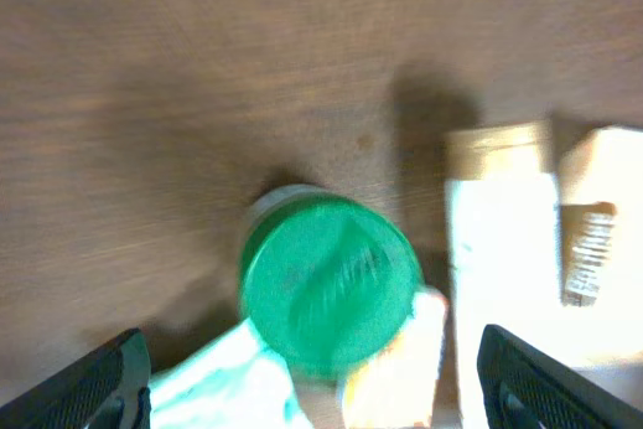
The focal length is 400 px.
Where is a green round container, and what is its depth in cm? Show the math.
Location: (330, 265)
Edges: (292, 368), (352, 201)
Size in pixels = sqrt((352 - 292)**2 + (368 - 201)**2) = 177 px
Real size ~ 6.3 cm
Distance from the camera = focal length * real size / size in pixels = 400 * 6.3 / 177 = 14.2 cm
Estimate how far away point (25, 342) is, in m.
0.203
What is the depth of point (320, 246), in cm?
14.0
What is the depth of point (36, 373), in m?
0.206
